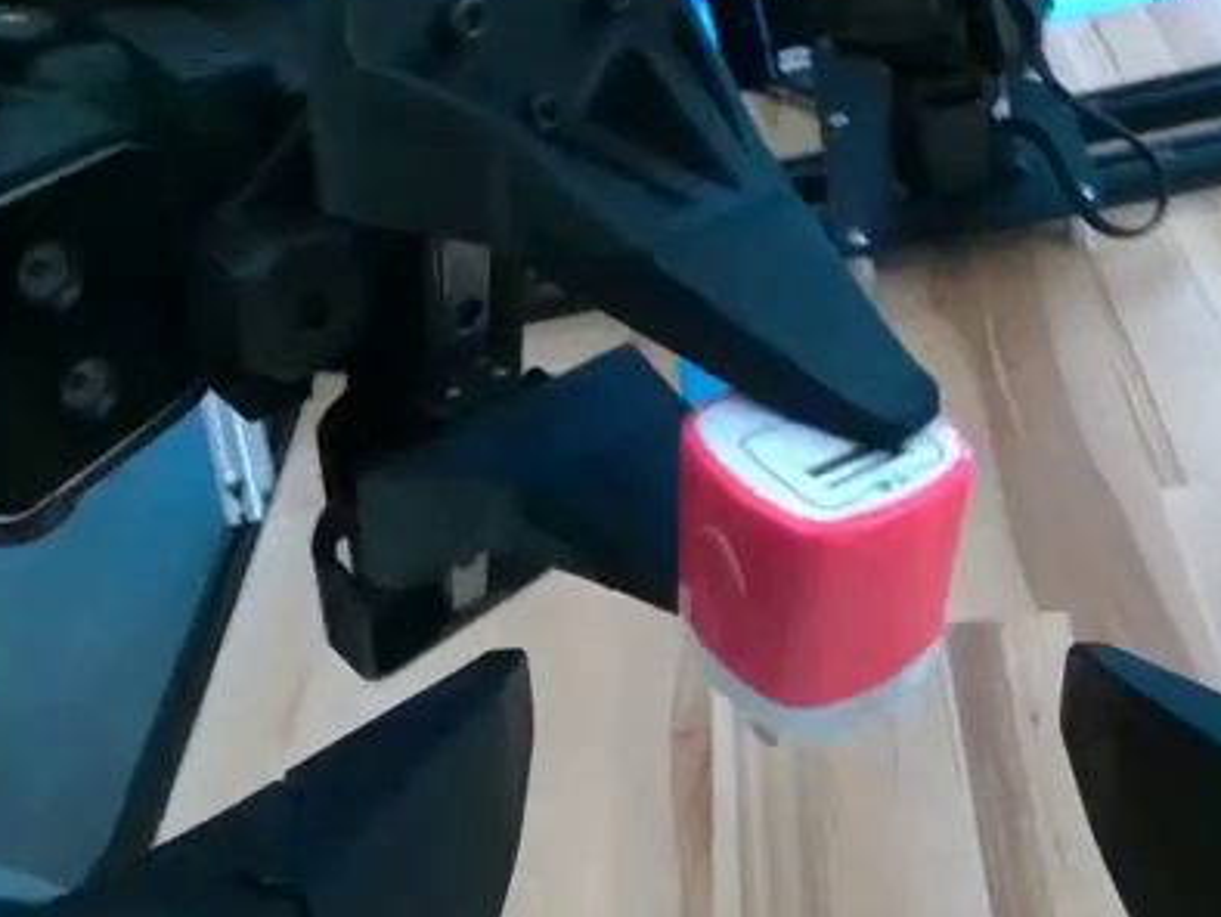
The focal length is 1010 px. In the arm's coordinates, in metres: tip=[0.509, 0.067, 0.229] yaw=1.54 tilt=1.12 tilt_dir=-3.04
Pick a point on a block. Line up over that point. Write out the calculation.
Block: pixel (819, 543)
Spot straight below the gripper: (836, 722)
Offset right in the picture ≈ 0.003 m
Offset up in the picture ≈ 0.009 m
Picture right, in the arm's axes = (cos(yaw), sin(yaw)) = (cos(1.54), sin(1.54)) = (0.031, 1.000)
Picture up, in the arm's axes = (-sin(yaw), cos(yaw)) = (-1.000, 0.031)
Move = offset right · picture right + offset up · picture up = 0.003 · (0.031, 1.000) + 0.009 · (-1.000, 0.031) = (-0.009, 0.003) m
Goal = tip + move = (0.509, 0.067) + (-0.009, 0.003) = (0.500, 0.070) m
Distance to move = √((-0.009)² + 0.003²) = 0.009 m
Lined up to begin with (within 0.02 m)? 0.009 < 0.02, so yes
